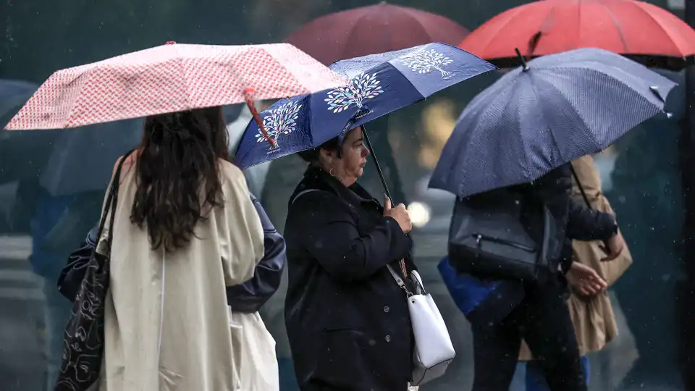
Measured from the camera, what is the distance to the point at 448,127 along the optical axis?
15.6m

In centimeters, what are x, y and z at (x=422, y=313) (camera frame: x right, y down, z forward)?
(28, 44, 883)

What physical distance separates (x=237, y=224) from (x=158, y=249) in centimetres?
37

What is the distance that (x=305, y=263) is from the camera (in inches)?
352

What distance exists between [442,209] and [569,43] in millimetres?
2774

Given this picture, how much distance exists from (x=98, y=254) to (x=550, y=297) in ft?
12.4

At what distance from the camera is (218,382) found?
7.83m

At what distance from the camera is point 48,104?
25.0 feet

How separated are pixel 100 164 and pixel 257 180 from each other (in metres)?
1.19

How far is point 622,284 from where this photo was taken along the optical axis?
15453 millimetres

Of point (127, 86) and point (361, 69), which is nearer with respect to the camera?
point (127, 86)

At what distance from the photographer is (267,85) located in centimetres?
732

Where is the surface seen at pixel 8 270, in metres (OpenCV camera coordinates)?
(-2.09, 0.46, 14.52)

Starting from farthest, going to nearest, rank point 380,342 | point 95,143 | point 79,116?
point 95,143
point 380,342
point 79,116

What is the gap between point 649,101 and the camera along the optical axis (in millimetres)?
10516

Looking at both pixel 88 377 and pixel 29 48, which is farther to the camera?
pixel 29 48

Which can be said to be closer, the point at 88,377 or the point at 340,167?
the point at 88,377

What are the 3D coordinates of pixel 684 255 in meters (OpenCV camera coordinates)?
(2.18, 0.39, 15.26)

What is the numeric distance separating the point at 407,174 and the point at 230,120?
134cm

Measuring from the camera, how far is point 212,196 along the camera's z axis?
764 centimetres

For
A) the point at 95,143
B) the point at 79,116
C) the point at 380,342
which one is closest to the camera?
the point at 79,116

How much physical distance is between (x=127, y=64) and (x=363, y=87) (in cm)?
186

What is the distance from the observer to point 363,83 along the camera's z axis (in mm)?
9148
